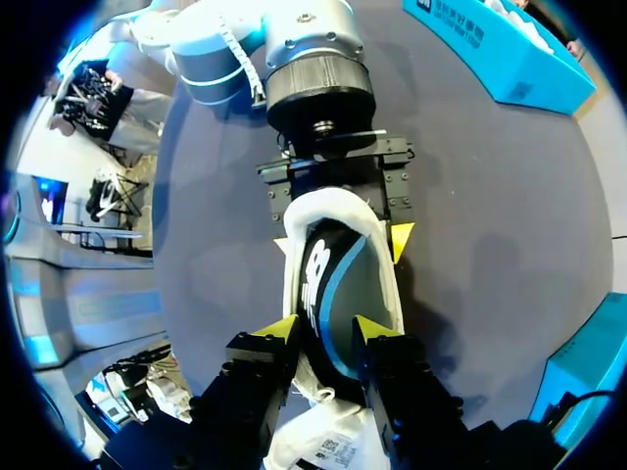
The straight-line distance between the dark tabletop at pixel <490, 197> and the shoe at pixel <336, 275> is 0.209 m.
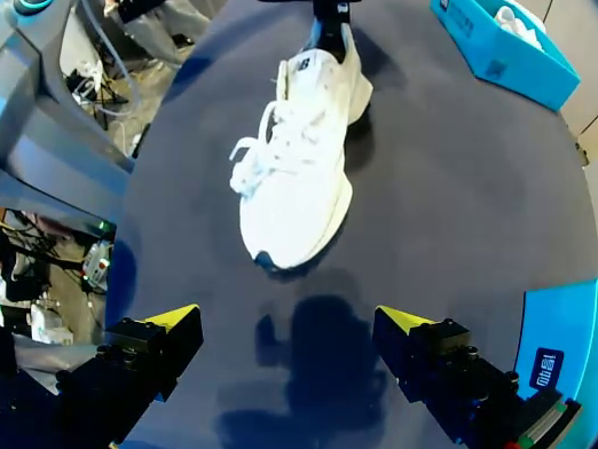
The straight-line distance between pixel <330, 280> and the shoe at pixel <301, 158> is 0.141 m.
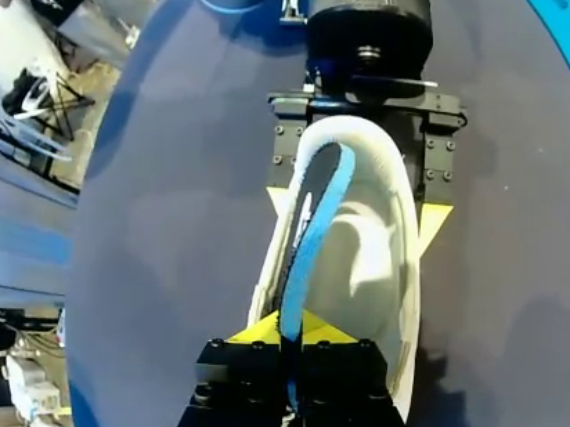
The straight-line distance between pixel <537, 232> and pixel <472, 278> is 0.074 m.
